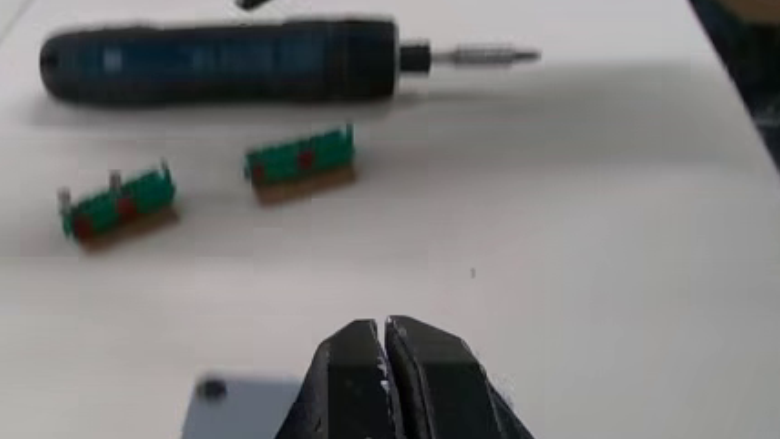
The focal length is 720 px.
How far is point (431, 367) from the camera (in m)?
0.07
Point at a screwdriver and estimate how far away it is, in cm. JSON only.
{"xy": [308, 59], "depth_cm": 32.1}
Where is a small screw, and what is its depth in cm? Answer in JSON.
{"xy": [212, 390], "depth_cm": 17.7}
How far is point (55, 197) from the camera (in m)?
0.32
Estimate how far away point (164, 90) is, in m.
0.34
